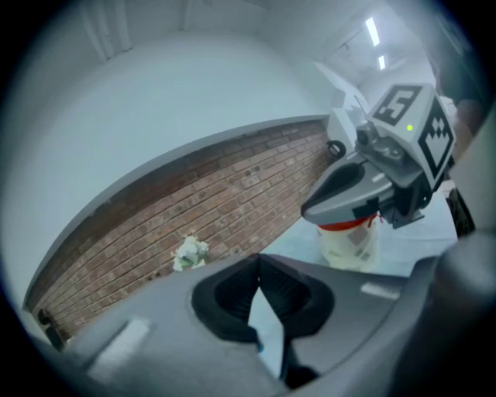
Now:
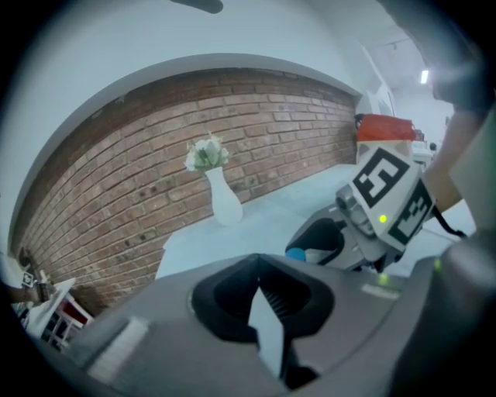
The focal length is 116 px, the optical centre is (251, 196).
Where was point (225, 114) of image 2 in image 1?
[198, 200]
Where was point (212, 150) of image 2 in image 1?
[191, 255]
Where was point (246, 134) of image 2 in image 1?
[220, 213]
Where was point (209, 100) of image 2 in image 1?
[181, 191]
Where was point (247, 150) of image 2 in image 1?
[225, 227]
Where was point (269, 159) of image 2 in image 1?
[247, 227]
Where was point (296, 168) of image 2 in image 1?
[276, 224]
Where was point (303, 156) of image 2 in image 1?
[280, 209]
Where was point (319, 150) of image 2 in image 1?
[296, 196]
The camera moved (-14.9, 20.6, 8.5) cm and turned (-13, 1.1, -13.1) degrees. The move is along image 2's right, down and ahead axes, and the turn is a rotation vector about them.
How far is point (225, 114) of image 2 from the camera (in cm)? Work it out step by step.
In image 1: (198, 200)
Lens distortion: too large to triangulate
Depth by eye ≈ 45.7 cm
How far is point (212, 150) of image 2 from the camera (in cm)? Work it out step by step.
In image 1: (191, 255)
Lens distortion: too large to triangulate
Depth by eye ≈ 32.0 cm
